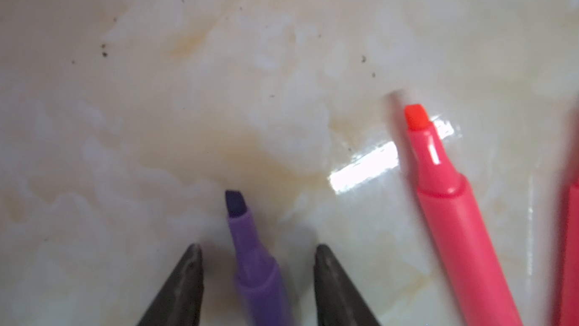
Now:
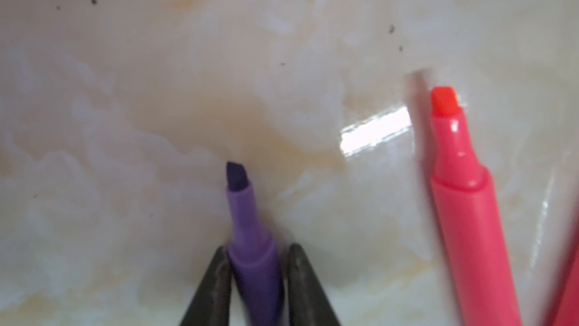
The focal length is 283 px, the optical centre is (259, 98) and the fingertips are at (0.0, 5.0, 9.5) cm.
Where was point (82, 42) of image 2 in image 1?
[93, 89]
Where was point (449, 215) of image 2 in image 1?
[437, 224]
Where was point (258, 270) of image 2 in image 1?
[263, 294]
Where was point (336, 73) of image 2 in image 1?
[319, 100]
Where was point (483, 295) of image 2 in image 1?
[482, 301]
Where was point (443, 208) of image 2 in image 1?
[431, 218]
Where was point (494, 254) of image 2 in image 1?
[484, 257]
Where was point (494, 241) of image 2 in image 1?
[482, 243]
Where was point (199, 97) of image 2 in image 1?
[198, 131]
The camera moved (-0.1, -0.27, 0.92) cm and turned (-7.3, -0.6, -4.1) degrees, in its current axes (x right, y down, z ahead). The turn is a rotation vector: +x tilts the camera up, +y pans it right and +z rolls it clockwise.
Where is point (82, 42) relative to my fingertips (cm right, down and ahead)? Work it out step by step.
In image 1: (93, 89)
Lens distortion: small
Corrected for the turn = (93, 89) rotated by (7.3, 0.6, 4.1) degrees = (97, 41)
Disparity in x = 97 - 82 = 15 px
Pixels from centre = 97 - 259 = -162 px
Depth = (focal length × move right - pixels from centre × move ahead) / disparity = (283 × (-0.1) - (-162) × 0.92) / 15 = (-28.3 - (-149.04)) / 15 = 120.74 / 15 = 8.0 cm
Right of the camera = (x - centre x) × depth / focal length = (82 - 259) × 8.0 / 283 = -5.0 cm
Down from the camera = (y - centre y) × depth / focal length = (42 - 98) × 8.0 / 283 = -1.6 cm
From the fingertips = (right, down, depth) - fingertips = (-5.0, -1.6, 8.0) - (0.0, 5.0, 9.5) = (-5.0, -6.6, -1.5) cm
Is that point where the fingertips would close? no
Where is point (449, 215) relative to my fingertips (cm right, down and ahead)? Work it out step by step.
In image 1: (437, 224)
Lens distortion: small
Corrected for the turn = (437, 224) rotated by (7.3, 0.6, 4.1) degrees = (424, 195)
Disparity in x = 424 - 449 = -25 px
Pixels from centre = 424 - 259 = 165 px
Depth = (focal length × move right - pixels from centre × move ahead) / disparity = (283 × (-0.1) - 165 × 0.92) / (-25) = (-28.3 - 151.8) / (-25) = -180.1 / (-25) = 7.2 cm
Right of the camera ≈ 4.9 cm
Down from the camera ≈ 2.8 cm
From the fingertips = (right, down, depth) - fingertips = (4.9, 2.8, 7.2) - (0.0, 5.0, 9.5) = (4.9, -2.2, -2.3) cm
Is that point where the fingertips would close? no
